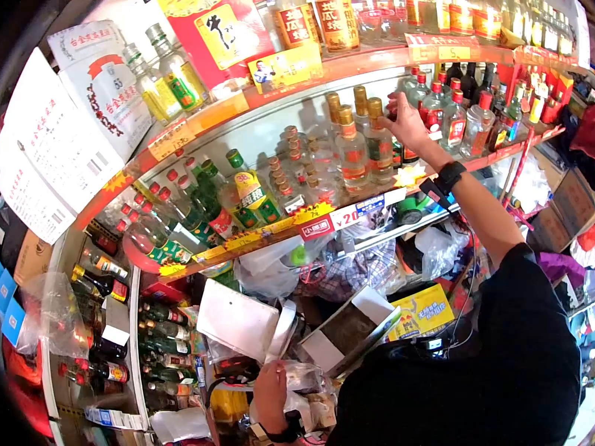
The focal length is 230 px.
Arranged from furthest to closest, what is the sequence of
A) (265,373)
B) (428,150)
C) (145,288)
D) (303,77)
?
(145,288) > (265,373) > (428,150) > (303,77)

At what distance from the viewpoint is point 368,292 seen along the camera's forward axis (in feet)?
2.905

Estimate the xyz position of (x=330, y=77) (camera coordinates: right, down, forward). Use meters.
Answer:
(0.046, -0.235, 0.312)

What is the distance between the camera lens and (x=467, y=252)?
3.202 feet

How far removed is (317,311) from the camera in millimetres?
1042

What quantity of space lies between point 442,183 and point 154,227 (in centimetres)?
68.3

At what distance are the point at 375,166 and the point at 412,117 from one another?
0.658ft

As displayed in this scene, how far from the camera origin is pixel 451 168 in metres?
0.320

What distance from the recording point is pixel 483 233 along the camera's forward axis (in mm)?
287

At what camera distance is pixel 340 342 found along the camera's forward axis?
2.477 feet

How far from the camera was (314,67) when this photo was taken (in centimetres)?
29.8

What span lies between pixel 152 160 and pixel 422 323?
147.1 cm

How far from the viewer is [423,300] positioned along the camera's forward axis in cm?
121.6

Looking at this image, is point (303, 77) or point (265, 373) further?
point (265, 373)

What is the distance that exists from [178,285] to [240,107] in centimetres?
111.5

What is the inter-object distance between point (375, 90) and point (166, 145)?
68.0 centimetres

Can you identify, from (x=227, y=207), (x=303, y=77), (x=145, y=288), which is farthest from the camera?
(x=145, y=288)

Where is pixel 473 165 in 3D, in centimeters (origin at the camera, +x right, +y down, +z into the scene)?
(59.2, -20.6, 59.5)

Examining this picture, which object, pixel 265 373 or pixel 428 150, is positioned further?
pixel 265 373

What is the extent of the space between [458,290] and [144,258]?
1.804 metres

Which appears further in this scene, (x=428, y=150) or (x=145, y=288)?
(x=145, y=288)

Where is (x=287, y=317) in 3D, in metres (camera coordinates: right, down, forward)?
(-0.041, 0.336, 0.774)

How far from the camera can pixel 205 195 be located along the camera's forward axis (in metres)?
0.564
